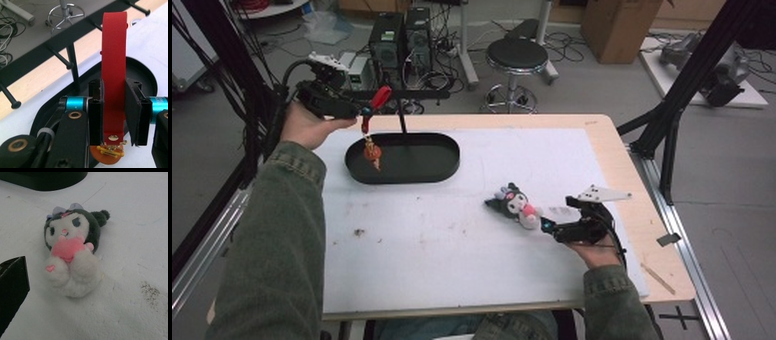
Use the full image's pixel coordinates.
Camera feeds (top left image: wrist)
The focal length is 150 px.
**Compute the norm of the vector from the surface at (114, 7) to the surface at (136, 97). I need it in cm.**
approx. 17.0 cm

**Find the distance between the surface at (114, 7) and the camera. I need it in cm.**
approx. 20.5 cm

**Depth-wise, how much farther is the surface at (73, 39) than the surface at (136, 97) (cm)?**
approx. 11.9 cm

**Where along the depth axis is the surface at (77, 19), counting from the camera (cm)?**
approx. 130.6 cm

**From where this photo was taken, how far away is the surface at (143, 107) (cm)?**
approx. 7.2 cm

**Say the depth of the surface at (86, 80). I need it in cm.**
approx. 36.2 cm

